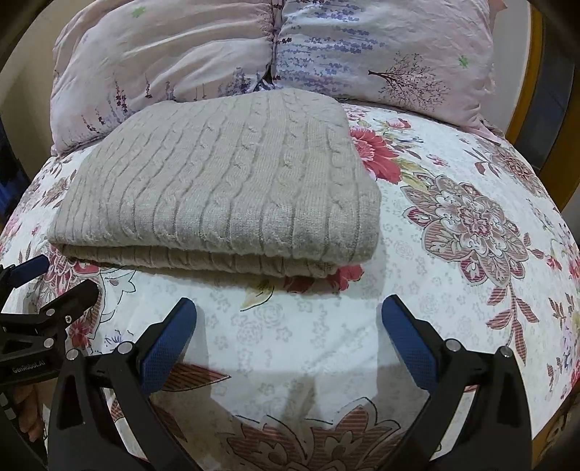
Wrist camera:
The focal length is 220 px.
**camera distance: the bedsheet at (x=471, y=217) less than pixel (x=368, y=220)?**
no

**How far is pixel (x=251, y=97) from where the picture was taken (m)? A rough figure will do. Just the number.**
0.19

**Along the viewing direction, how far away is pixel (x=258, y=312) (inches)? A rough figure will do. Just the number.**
4

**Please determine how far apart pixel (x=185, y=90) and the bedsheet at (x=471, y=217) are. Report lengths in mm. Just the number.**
383

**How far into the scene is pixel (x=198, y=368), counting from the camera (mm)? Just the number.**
92

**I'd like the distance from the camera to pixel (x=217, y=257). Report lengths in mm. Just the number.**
113

